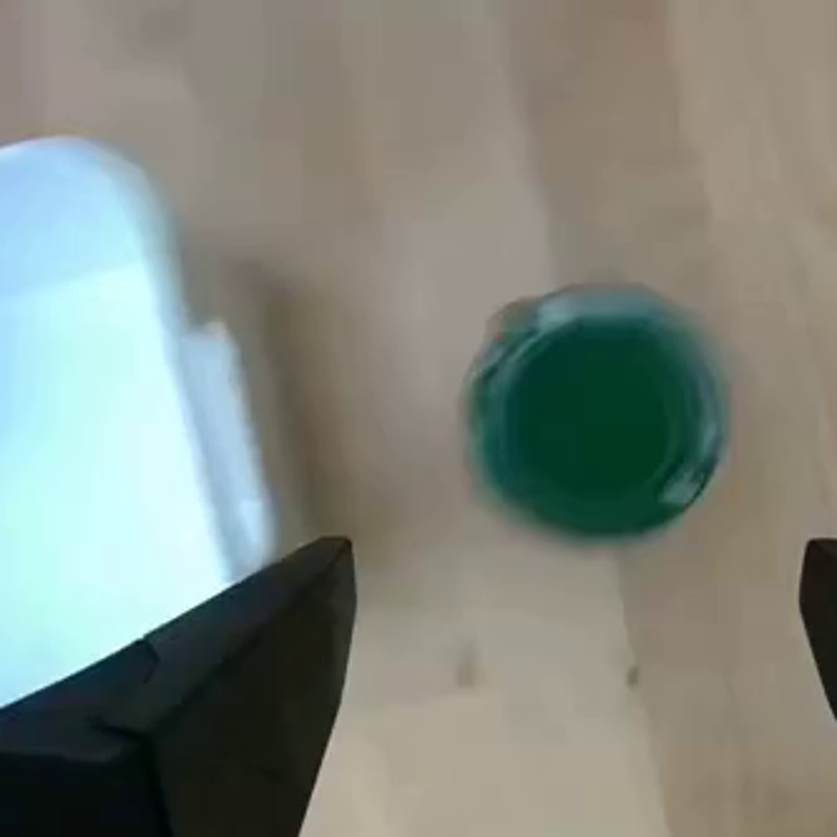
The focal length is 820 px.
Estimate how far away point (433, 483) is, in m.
0.247
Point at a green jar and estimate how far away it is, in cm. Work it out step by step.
Pixel: (594, 413)
Opposite edges: (468, 412), (725, 412)
Apparent size = 725 - 468 = 257 px
Physical size ≈ 4.4 cm
Distance from the camera = focal length · physical size / apparent size = 820 · 4.4 / 257 = 14.0 cm
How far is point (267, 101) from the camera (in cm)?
24.4
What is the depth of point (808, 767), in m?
0.246
